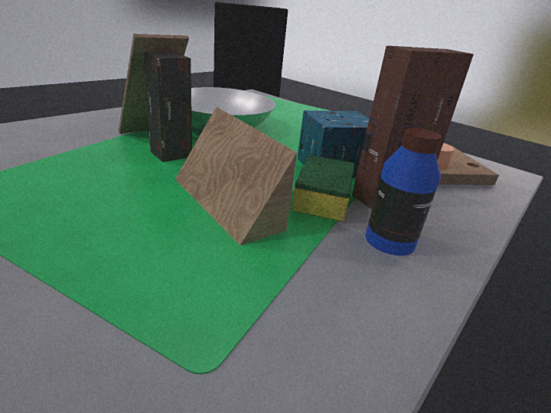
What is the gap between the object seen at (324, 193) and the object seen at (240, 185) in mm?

approx. 28 millimeters

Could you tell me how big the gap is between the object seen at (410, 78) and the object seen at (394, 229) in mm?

approx. 36 millimeters

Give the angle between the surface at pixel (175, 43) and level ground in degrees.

approx. 56 degrees

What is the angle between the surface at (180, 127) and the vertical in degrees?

approx. 0 degrees

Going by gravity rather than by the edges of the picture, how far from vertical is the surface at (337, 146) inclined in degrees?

approx. 0 degrees

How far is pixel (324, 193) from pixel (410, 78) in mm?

approx. 139 millimeters

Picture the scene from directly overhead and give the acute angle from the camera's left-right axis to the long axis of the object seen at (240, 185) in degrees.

approx. 54 degrees

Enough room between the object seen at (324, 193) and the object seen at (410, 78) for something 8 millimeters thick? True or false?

false

